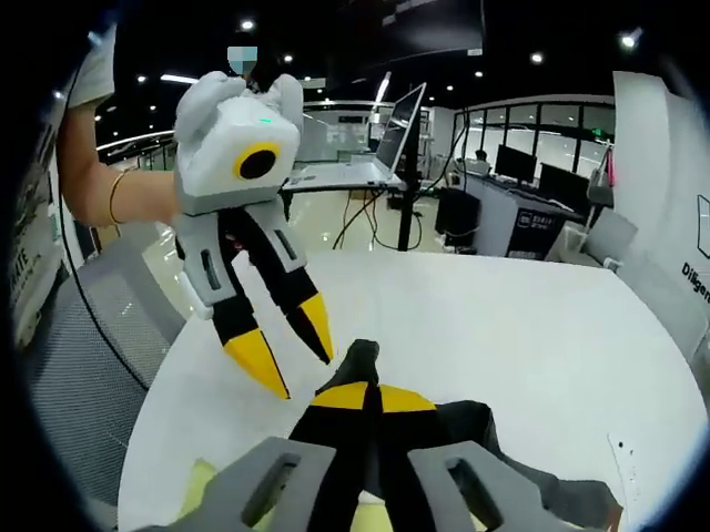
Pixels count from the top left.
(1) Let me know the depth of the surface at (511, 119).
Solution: Around 320.0cm
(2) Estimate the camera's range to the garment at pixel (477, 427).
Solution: Around 16.2cm
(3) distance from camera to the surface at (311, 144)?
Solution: Around 483.8cm
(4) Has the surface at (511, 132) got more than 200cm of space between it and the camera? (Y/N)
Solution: Y
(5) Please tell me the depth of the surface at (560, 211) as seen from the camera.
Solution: Around 150.3cm
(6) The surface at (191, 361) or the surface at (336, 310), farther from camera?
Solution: The surface at (336, 310)
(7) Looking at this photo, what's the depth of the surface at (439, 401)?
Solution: Around 20.7cm
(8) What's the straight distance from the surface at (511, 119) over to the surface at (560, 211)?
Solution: Around 329.3cm
